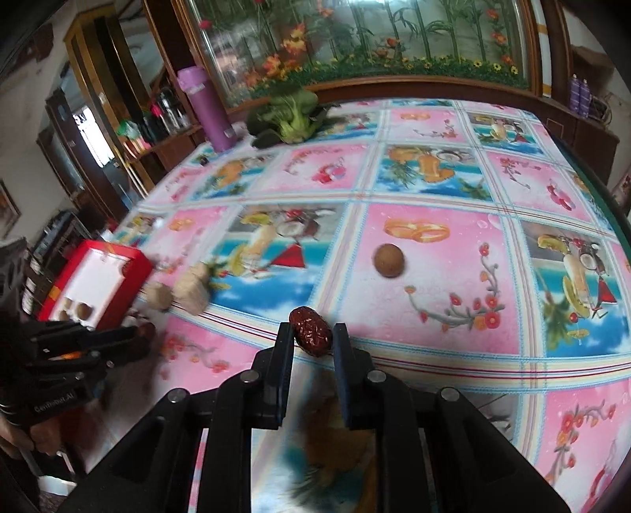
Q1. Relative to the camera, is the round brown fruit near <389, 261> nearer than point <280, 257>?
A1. Yes.

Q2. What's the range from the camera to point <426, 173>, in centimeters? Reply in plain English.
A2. The z-distance from the camera to point <426, 173> is 22.8 cm.

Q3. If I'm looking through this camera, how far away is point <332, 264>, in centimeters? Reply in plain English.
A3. The z-distance from the camera to point <332, 264> is 18.0 cm.

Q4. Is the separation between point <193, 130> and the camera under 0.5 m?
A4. No.

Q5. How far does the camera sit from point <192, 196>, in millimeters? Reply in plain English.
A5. The estimated depth of point <192, 196> from the camera is 349 mm.

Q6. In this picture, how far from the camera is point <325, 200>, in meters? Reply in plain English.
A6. The distance from the camera to point <325, 200> is 0.235 m.

